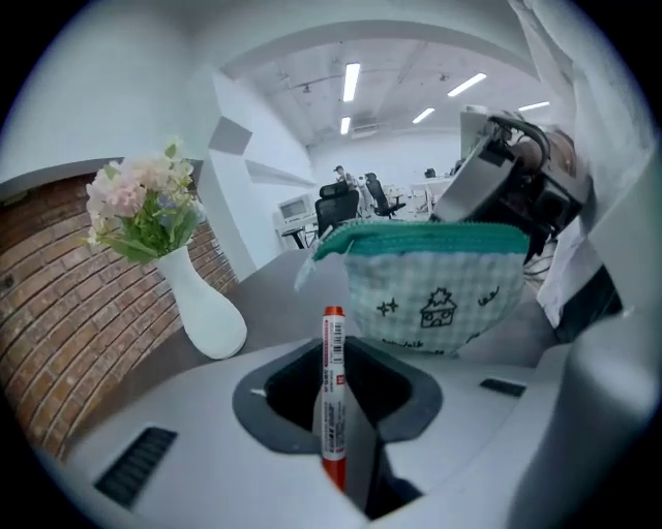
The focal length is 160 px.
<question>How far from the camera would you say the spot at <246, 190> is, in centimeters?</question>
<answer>103.4 cm</answer>
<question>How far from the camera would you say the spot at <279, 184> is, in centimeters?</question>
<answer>228.4 cm</answer>
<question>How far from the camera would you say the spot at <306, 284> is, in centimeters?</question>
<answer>40.3 cm</answer>
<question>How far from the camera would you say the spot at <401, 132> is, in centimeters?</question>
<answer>368.9 cm</answer>
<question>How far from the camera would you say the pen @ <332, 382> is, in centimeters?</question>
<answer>9.1 cm</answer>
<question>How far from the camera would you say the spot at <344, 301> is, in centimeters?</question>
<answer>30.4 cm</answer>
